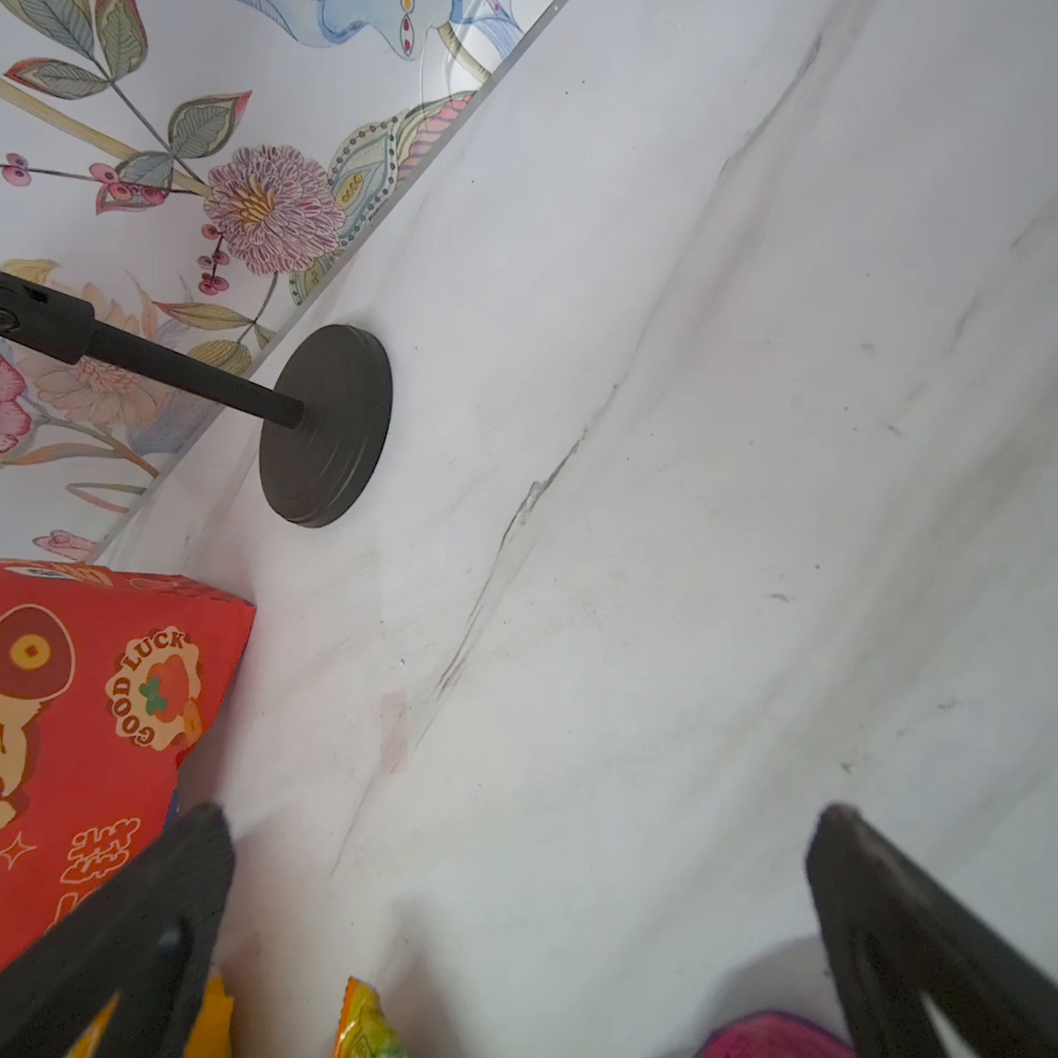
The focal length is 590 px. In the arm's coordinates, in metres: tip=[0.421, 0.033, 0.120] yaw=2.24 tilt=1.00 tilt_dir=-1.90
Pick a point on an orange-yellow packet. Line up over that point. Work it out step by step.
Orange-yellow packet: pixel (368, 1023)
Where the gripper would land: (743, 778)
Gap right in the picture ~ -0.132 m
Gap up in the picture ~ -0.080 m
Picture right, in the arm's axes = (cos(yaw), sin(yaw)) = (cos(2.24), sin(2.24)) = (-0.620, 0.784)
Picture up, in the arm's axes = (-sin(yaw), cos(yaw)) = (-0.784, -0.620)
Move = gap right * picture right + gap up * picture up = -0.132 * (-0.620, 0.784) + (-0.080) * (-0.784, -0.620) = (0.145, -0.054) m
Goal = tip + move = (0.421, 0.033) + (0.145, -0.054) = (0.566, -0.021) m
Distance to move = sqrt(0.145**2 + (-0.054)**2) = 0.155 m
Already lined up (within 0.02 m)? 0.155 >= 0.02, so no
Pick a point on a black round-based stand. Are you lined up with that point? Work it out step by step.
Black round-based stand: pixel (321, 457)
Where the gripper would land: (743, 778)
Gap right in the picture ~ -0.207 m
Gap up in the picture ~ 0.143 m
Picture right, in the arm's axes = (cos(yaw), sin(yaw)) = (cos(2.24), sin(2.24)) = (-0.620, 0.784)
Picture up, in the arm's axes = (-sin(yaw), cos(yaw)) = (-0.784, -0.620)
Move = gap right * picture right + gap up * picture up = -0.207 * (-0.620, 0.784) + 0.143 * (-0.784, -0.620) = (0.016, -0.251) m
Goal = tip + move = (0.421, 0.033) + (0.016, -0.251) = (0.437, -0.218) m
Distance to move = sqrt(0.016**2 + (-0.251)**2) = 0.252 m
Lined up (within 0.02 m)? 0.252 >= 0.02, so no
